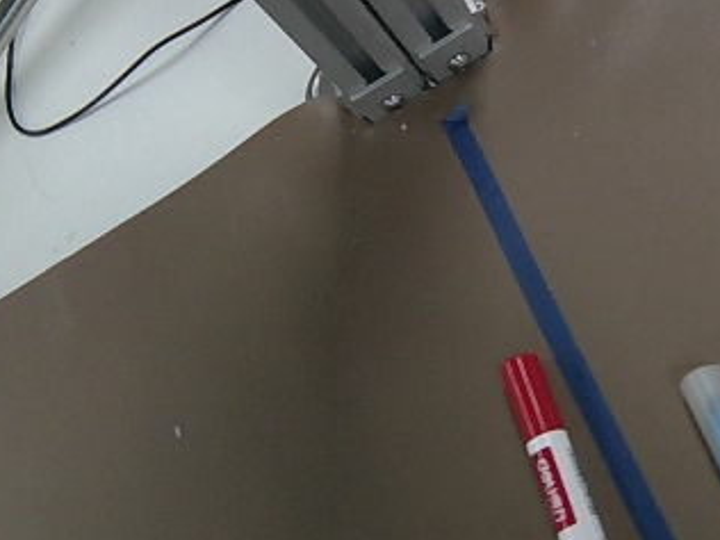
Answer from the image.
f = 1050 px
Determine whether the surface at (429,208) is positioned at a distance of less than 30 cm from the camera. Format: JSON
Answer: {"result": false}
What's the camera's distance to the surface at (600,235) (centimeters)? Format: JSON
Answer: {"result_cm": 39.7}
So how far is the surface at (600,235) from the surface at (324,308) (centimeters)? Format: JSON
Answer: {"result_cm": 11.9}
